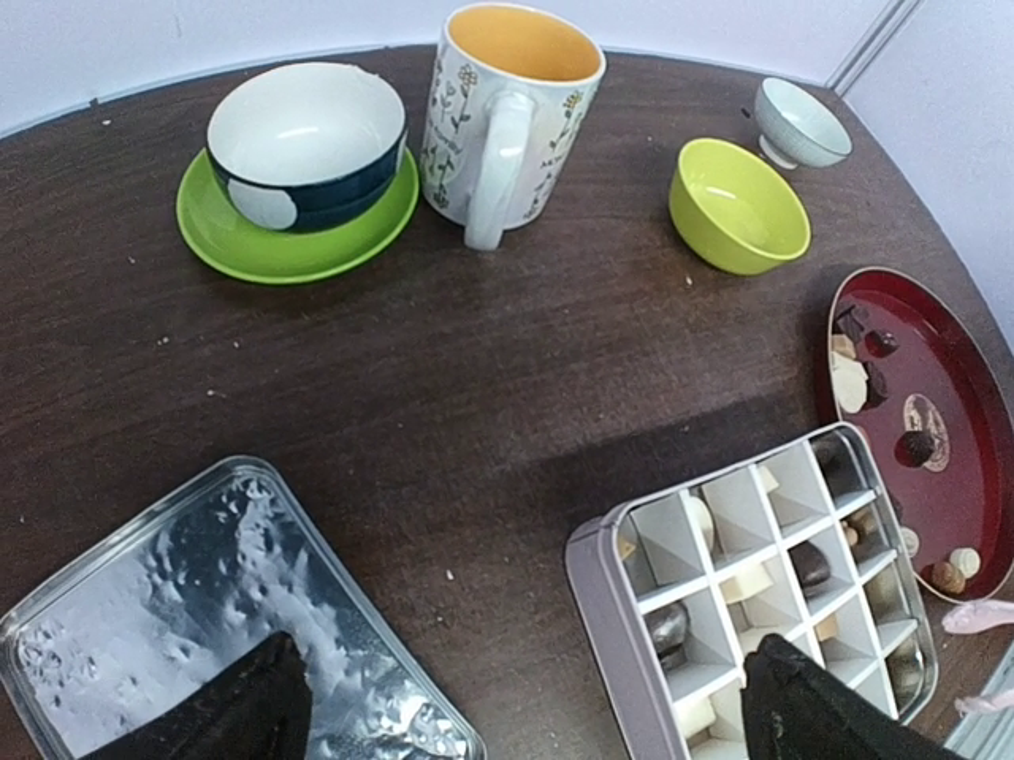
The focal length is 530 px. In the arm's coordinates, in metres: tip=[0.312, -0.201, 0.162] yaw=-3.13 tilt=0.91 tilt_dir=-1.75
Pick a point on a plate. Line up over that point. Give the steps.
Plate: at (230, 244)
Where the gripper would land: (445, 651)
Offset right in the picture ~ -0.143 m
Offset up in the picture ~ 0.201 m
Picture right, in the arm's axes = (cos(yaw), sin(yaw)) = (cos(-3.13), sin(-3.13)) = (-1.000, -0.012)
Picture up, in the arm's axes = (-sin(yaw), cos(yaw)) = (0.012, -1.000)
Move = offset right * picture right + offset up * picture up = -0.143 * (-1.000, -0.012) + 0.201 * (0.012, -1.000) = (0.145, -0.199) m
Goal = tip + move = (0.312, -0.201) + (0.145, -0.199) = (0.457, -0.400) m
Distance to move = sqrt(0.145**2 + (-0.199)**2) = 0.246 m
Lined up to begin with (within 0.02 m)? 0.246 >= 0.02, so no
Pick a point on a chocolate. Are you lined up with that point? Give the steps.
Chocolate: at (881, 344)
Where the gripper would land: (445, 651)
Offset right in the picture ~ 0.347 m
Offset up in the picture ~ 0.219 m
Picture right, in the arm's axes = (cos(yaw), sin(yaw)) = (cos(-3.13), sin(-3.13)) = (-1.000, -0.012)
Picture up, in the arm's axes = (-sin(yaw), cos(yaw)) = (0.012, -1.000)
Move = offset right * picture right + offset up * picture up = 0.347 * (-1.000, -0.012) + 0.219 * (0.012, -1.000) = (-0.344, -0.223) m
Goal = tip + move = (0.312, -0.201) + (-0.344, -0.223) = (-0.032, -0.424) m
Distance to move = sqrt((-0.344)**2 + (-0.223)**2) = 0.410 m
Lined up (within 0.02 m)? 0.410 >= 0.02, so no
